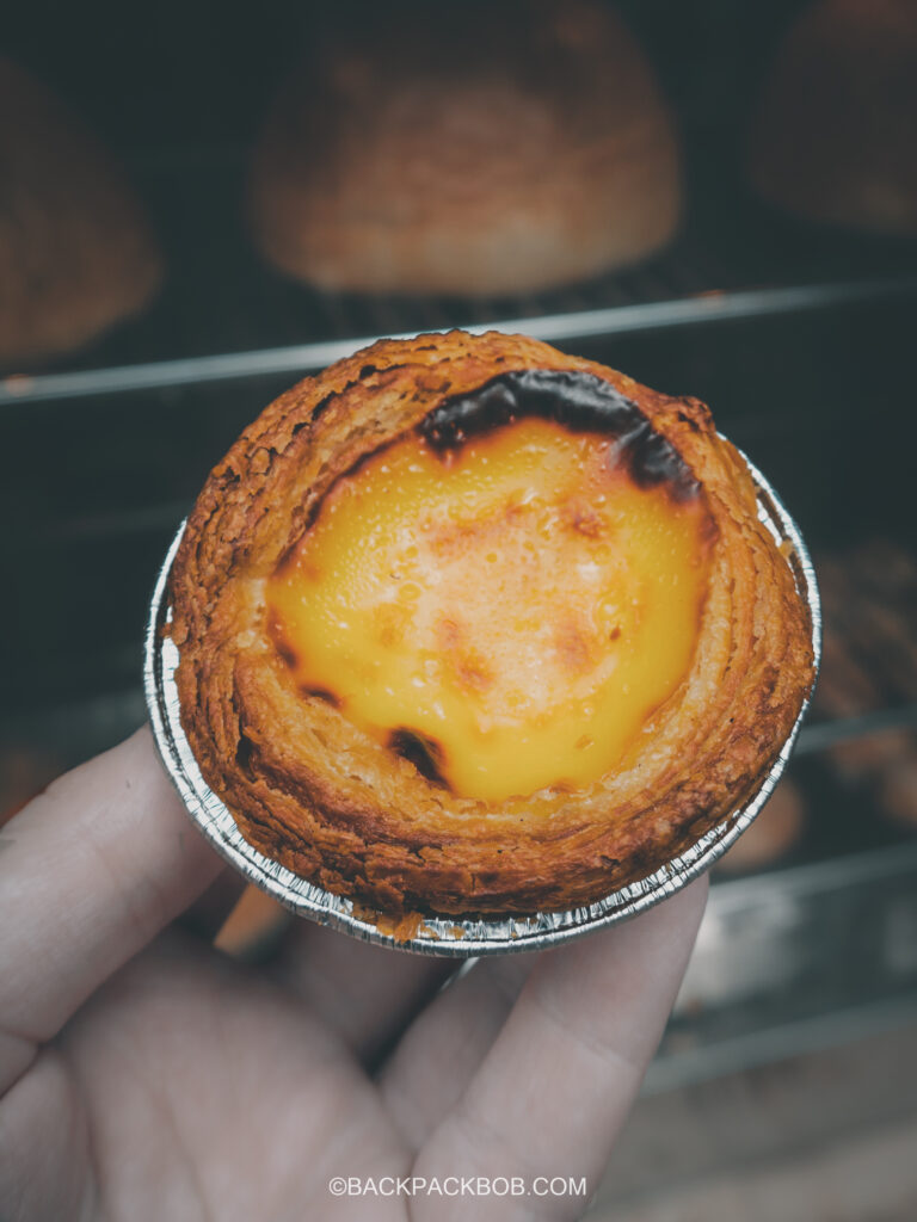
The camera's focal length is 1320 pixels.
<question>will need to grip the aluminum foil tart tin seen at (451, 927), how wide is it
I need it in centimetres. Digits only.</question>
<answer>7.0</answer>
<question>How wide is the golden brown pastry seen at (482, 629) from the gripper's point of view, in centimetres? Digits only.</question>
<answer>7.7</answer>
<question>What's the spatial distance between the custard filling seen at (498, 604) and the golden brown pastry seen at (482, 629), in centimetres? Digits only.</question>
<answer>0.4</answer>
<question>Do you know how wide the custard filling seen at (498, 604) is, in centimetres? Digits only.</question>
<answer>5.3</answer>
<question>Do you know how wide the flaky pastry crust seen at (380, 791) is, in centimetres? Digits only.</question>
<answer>7.3</answer>
